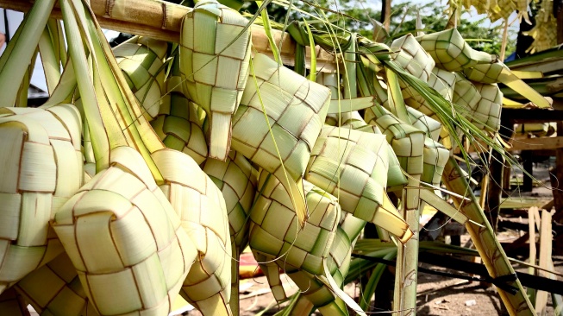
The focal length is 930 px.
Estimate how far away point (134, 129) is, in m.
0.73
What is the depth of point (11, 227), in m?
0.69
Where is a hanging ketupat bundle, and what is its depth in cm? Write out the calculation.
Location: (284, 124)
Edges: (270, 59), (301, 223)
Size in the image = √((301 - 270)² + (223 - 59)²) = 167 px
True size ≈ 14.0 cm
Distance from the camera = focal length · true size / size in the image = 930 · 14.0 / 167 = 78.0 cm
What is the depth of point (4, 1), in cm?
74.9
